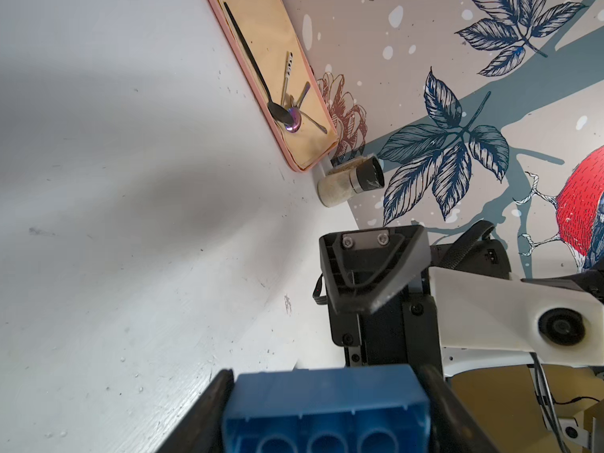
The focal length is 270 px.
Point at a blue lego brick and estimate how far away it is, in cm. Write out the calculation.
Pixel: (336, 419)
Opposite edges: (222, 418), (429, 418)
Size in the image = 429 - 222 = 207 px
Physical size: about 5.5 cm
Distance from the camera = focal length * physical size / size in the image = 270 * 5.5 / 207 = 7.2 cm
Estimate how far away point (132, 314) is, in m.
0.231
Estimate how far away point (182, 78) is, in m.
0.339
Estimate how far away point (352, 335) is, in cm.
17.1
